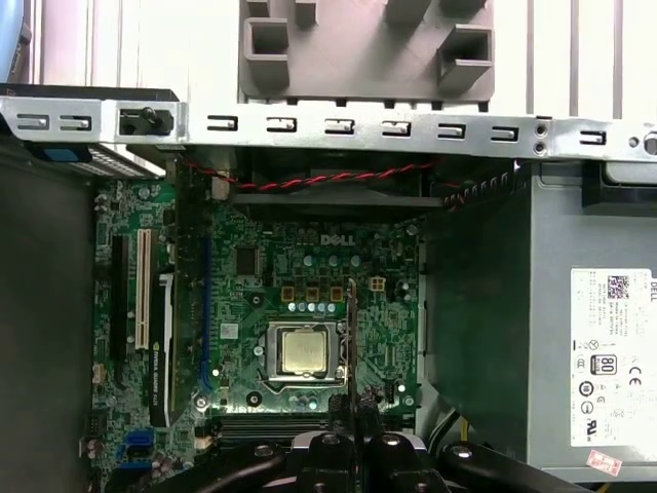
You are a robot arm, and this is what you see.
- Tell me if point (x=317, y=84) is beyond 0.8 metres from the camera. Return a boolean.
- False
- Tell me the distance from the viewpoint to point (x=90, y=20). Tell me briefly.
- Looks like 0.315 metres.
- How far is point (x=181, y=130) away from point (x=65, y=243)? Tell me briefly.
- approx 0.170 metres
